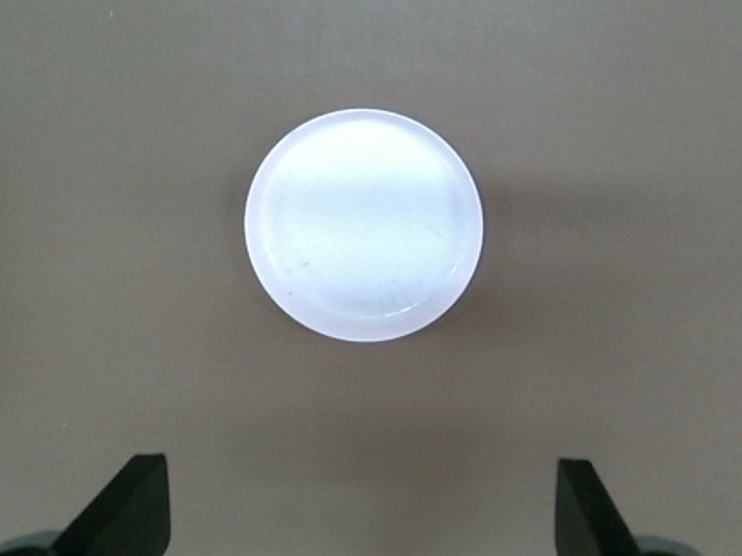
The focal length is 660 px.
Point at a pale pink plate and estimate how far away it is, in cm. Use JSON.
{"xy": [364, 222], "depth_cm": 52.6}
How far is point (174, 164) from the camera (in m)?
0.522
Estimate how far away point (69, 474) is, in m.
0.578
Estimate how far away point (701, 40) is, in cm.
49.9
